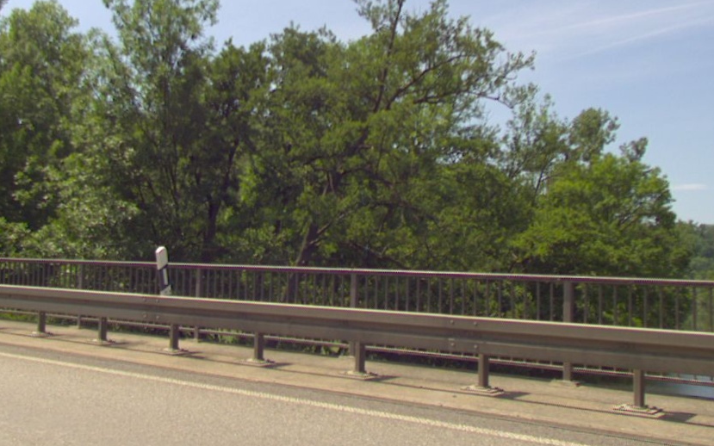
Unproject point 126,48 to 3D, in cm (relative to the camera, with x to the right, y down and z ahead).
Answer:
(-738, -540, 2665)

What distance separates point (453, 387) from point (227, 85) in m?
25.2

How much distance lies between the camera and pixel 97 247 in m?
27.9

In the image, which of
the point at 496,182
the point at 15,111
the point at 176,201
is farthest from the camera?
the point at 15,111

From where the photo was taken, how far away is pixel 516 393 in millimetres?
67208

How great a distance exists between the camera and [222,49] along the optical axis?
35.4m

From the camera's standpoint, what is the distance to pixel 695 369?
6.58 meters

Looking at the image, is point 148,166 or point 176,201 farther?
point 176,201

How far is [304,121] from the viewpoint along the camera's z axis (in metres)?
34.2

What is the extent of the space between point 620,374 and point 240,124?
2097 cm

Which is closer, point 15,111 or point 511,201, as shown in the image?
point 511,201

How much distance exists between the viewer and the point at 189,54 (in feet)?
93.1

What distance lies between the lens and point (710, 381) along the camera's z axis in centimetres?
743

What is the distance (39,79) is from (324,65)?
165 ft

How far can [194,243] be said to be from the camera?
35.1 metres

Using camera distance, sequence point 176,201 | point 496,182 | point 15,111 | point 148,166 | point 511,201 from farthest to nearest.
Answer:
point 15,111 → point 511,201 → point 496,182 → point 176,201 → point 148,166

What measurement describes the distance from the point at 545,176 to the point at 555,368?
159ft

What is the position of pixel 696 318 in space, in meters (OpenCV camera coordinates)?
(2.84, 0.78, 7.75)

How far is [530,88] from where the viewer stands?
27.5m

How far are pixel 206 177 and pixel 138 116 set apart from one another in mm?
6130

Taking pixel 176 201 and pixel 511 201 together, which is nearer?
pixel 176 201

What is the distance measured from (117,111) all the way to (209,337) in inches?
723

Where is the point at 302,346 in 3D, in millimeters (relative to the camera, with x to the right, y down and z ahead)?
(-654, 1404, 10084)
